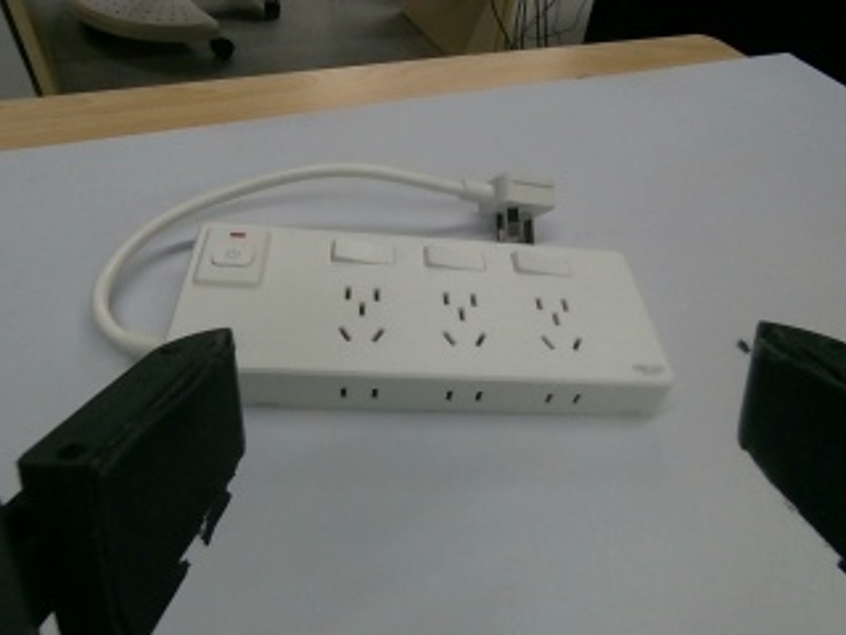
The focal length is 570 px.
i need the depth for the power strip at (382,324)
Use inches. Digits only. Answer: 9.7
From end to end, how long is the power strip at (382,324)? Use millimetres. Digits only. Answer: 211
